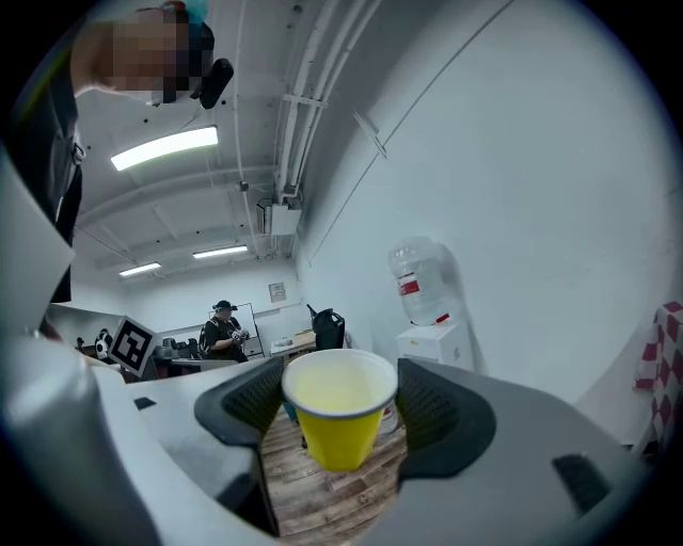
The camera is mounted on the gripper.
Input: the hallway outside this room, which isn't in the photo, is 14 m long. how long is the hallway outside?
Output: 14 m long
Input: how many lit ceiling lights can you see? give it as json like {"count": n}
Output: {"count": 3}
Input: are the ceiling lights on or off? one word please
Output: on
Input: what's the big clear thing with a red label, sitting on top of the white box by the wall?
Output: it's a large plastic water bottle on a water dispenser.
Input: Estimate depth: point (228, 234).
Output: 3.24 m
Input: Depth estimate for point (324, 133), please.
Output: 1.57 m
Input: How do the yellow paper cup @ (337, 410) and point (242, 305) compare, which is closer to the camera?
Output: the yellow paper cup @ (337, 410)
